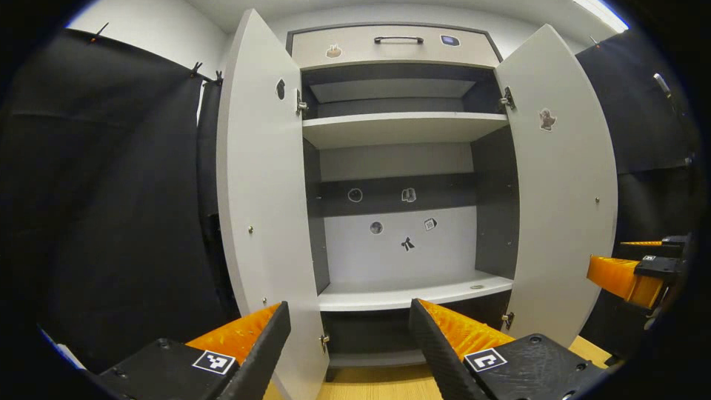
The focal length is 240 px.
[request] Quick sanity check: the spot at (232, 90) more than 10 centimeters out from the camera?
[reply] Yes.
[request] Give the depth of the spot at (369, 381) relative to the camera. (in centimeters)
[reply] 50.6 centimeters.
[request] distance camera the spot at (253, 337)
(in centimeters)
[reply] 9.7 centimeters.
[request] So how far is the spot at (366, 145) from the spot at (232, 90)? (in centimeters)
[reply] 53.8 centimeters.
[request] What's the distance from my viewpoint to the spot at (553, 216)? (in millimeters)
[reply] 318 millimeters.
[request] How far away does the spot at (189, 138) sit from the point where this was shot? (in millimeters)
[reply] 787 millimeters.
